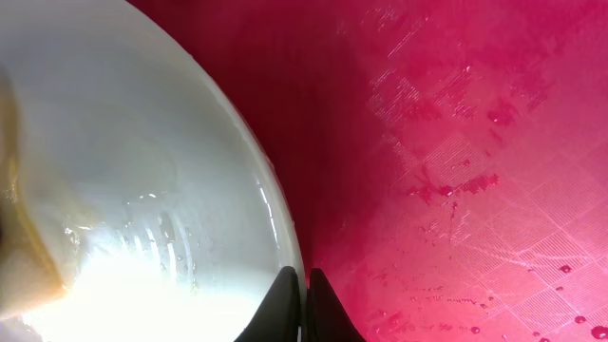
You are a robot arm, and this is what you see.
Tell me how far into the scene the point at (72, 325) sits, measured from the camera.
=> 14 centimetres
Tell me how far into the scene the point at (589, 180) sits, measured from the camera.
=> 8 centimetres
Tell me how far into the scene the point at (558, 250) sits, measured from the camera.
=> 8 centimetres
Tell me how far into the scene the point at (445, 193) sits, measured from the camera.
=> 9 centimetres
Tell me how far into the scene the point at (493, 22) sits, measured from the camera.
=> 7 centimetres
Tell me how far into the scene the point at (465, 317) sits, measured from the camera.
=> 9 centimetres
